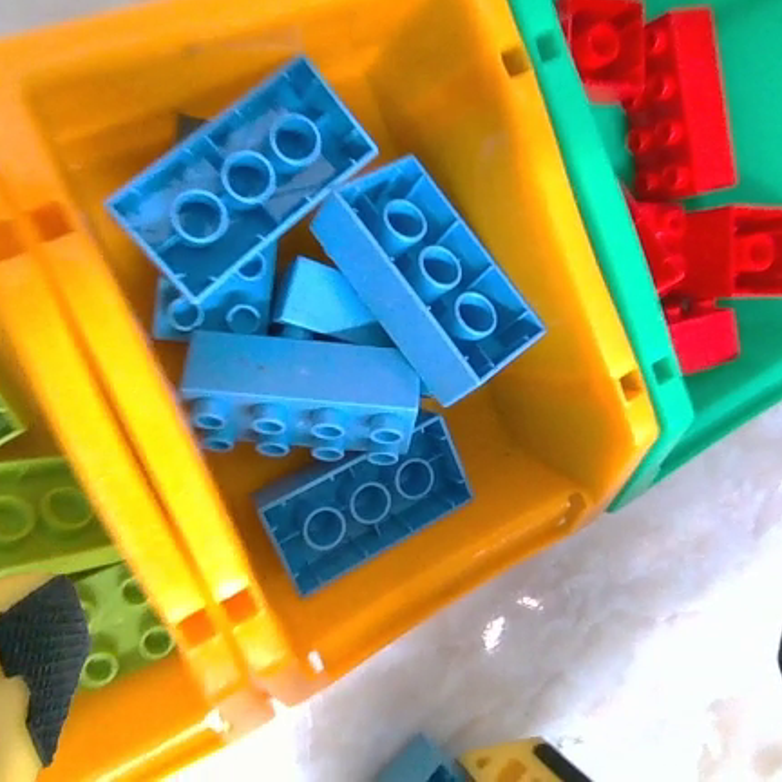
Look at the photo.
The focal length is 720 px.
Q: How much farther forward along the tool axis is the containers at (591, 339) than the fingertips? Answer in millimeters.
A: approx. 100 millimeters
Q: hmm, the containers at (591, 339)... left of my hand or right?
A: right
